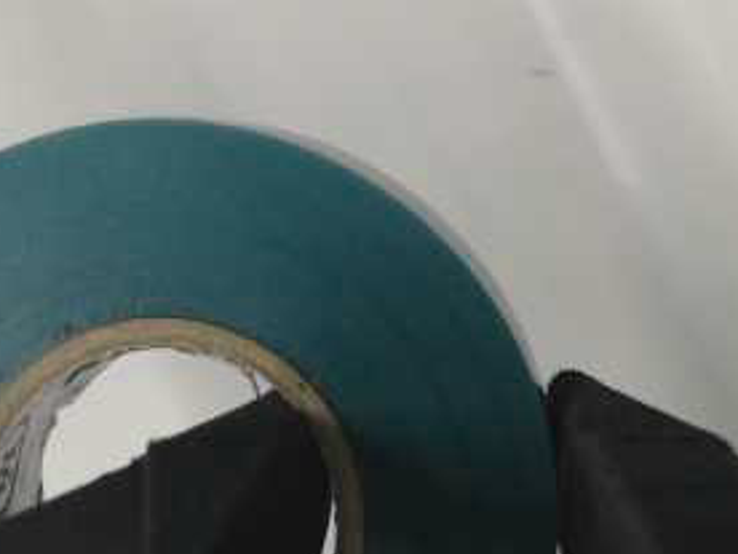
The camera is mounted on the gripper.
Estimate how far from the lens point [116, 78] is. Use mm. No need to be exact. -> about 244 millimetres
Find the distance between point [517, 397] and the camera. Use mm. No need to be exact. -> about 138 millimetres
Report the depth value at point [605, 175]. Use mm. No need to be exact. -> about 240 millimetres
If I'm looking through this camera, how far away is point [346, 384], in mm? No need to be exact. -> about 139 millimetres
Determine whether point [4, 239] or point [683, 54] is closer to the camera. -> point [4, 239]
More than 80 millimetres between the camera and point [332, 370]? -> yes
